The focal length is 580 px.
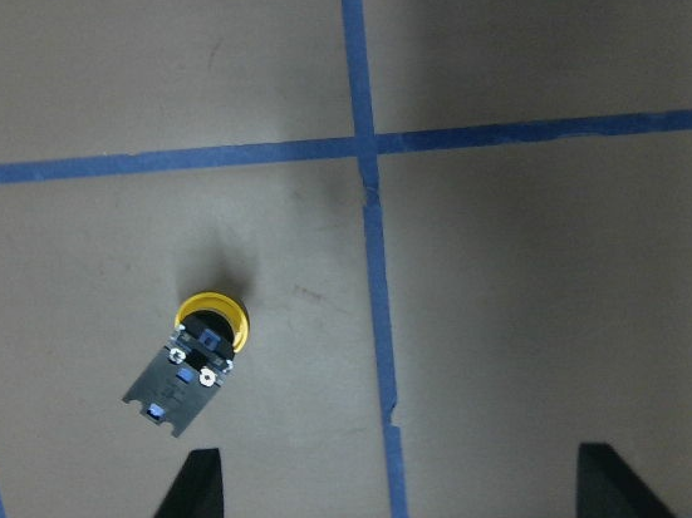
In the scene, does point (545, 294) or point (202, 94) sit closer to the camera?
point (202, 94)

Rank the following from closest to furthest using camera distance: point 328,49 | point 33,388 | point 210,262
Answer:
point 328,49 → point 210,262 → point 33,388

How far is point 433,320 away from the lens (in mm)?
318

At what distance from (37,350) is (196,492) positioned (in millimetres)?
243

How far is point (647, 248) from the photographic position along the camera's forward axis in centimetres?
30.6

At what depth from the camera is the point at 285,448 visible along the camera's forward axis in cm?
34.0

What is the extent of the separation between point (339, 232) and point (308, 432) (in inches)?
4.70

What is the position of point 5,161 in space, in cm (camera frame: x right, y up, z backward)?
(-17.3, 5.0, -29.7)

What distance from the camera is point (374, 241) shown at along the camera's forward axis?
307 mm

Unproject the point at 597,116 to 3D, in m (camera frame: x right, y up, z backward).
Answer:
(0.125, 0.071, -0.288)

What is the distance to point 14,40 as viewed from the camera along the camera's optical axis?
0.282 meters

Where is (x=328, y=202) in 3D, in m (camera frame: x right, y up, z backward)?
(-0.009, 0.029, -0.301)

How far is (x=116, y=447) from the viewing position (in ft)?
1.117

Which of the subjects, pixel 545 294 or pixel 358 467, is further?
pixel 358 467

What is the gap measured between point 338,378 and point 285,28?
0.612ft

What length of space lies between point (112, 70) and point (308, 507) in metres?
0.266

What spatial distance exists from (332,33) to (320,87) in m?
0.026

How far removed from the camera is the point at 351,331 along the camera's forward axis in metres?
0.320

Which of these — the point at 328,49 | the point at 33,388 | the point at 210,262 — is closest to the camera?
the point at 328,49

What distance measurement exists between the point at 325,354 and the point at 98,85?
181 mm

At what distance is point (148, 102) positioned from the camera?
289 millimetres

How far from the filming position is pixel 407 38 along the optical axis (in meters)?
0.280

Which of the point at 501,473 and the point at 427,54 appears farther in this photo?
the point at 501,473
